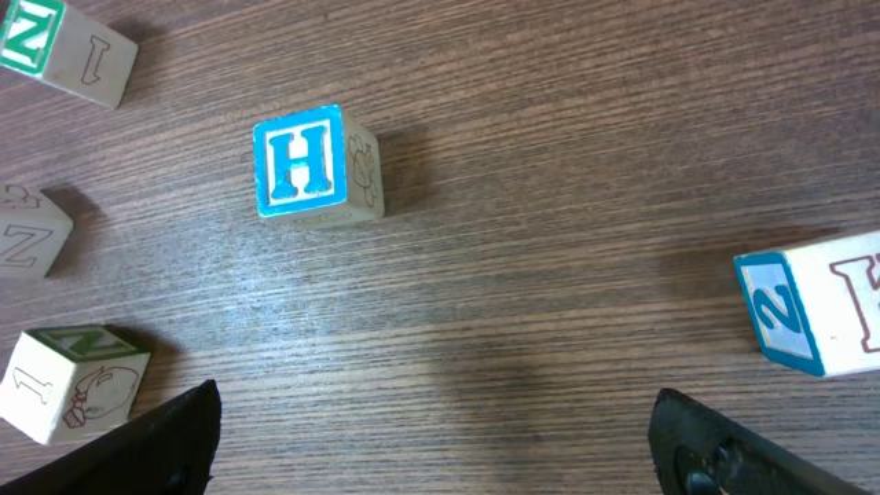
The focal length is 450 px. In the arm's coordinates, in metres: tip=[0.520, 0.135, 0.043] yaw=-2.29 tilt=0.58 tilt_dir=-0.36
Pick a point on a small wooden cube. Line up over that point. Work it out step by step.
Small wooden cube: pixel (74, 371)
Spot straight below the gripper: (471, 372)
Error right in the image ≈ -0.131 m
Error up in the image ≈ -0.003 m
Image right, in the arm's axes = (cos(yaw), sin(yaw)) = (cos(-2.29), sin(-2.29)) = (-0.659, -0.752)
Image up, in the arm's axes = (-sin(yaw), cos(yaw)) = (0.752, -0.659)
Move = error right * image right + error up * image up = -0.131 * (-0.659, -0.752) + (-0.003) * (0.752, -0.659) = (0.084, 0.100) m
Target = tip + move = (0.520, 0.135) + (0.084, 0.100) = (0.604, 0.235) m
Length of the move = sqrt(0.084^2 + 0.100^2) = 0.131 m
Lined up before moving (within 0.02 m)? 0.131 >= 0.02, so no
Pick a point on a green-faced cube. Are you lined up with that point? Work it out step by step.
Green-faced cube: pixel (62, 48)
Spot straight below the gripper: (471, 372)
Error right in the image ≈ -0.153 m
Error up in the image ≈ 0.115 m
Image right, in the arm's axes = (cos(yaw), sin(yaw)) = (cos(-2.29), sin(-2.29)) = (-0.659, -0.752)
Image up, in the arm's axes = (-sin(yaw), cos(yaw)) = (0.752, -0.659)
Move = error right * image right + error up * image up = -0.153 * (-0.659, -0.752) + 0.115 * (0.752, -0.659) = (0.187, 0.039) m
Target = tip + move = (0.520, 0.135) + (0.187, 0.039) = (0.707, 0.174) m
Length of the move = sqrt(0.187^2 + 0.039^2) = 0.191 m
Lined up (within 0.02 m)? 0.191 >= 0.02, so no
